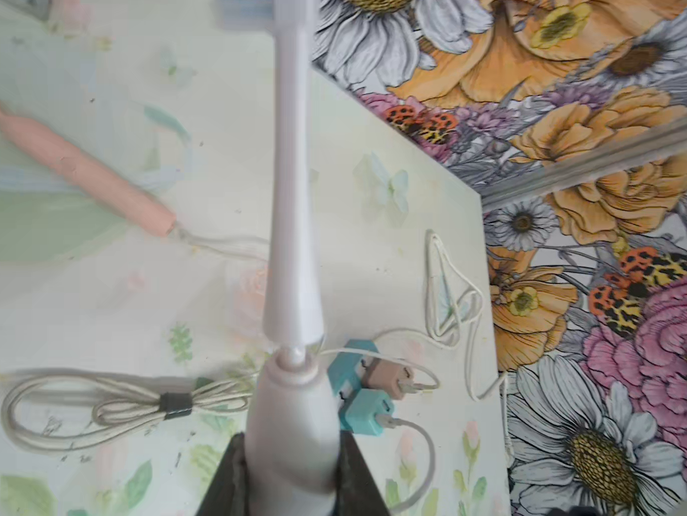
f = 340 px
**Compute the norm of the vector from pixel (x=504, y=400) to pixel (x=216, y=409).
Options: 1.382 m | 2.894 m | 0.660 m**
0.660 m

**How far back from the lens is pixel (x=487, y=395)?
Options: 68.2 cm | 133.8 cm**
68.2 cm

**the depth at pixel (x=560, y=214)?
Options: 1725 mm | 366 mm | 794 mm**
794 mm

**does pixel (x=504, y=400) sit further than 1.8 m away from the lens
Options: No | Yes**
No

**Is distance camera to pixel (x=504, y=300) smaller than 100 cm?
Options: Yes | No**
Yes

